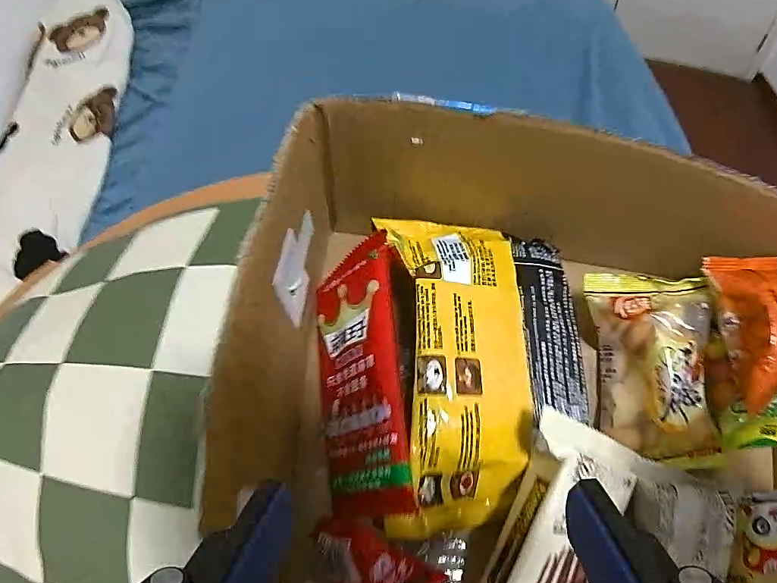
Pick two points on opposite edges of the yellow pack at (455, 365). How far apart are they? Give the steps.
Actual size ~ 15.4 cm
Edge pixels: (450, 226), (461, 529)
Size in the image = sqrt((461 - 450)**2 + (529 - 226)**2) = 303 px
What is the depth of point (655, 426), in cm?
23.0
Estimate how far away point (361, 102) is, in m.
0.185
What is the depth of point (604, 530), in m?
0.089
